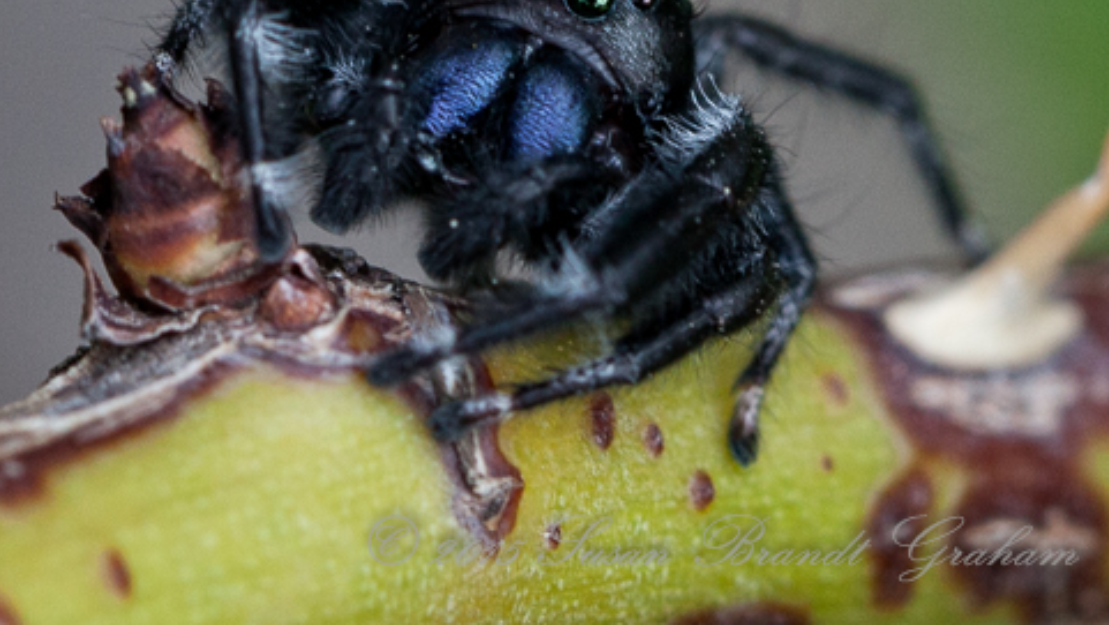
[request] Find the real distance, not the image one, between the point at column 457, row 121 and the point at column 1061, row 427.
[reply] About 9 millimetres
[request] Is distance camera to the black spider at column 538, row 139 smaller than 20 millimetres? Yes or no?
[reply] No
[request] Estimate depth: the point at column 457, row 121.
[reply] About 32 millimetres
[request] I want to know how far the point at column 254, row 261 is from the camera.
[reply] About 26 millimetres
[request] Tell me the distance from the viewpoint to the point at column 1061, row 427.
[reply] About 28 millimetres
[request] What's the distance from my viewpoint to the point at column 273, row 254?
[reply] About 26 millimetres
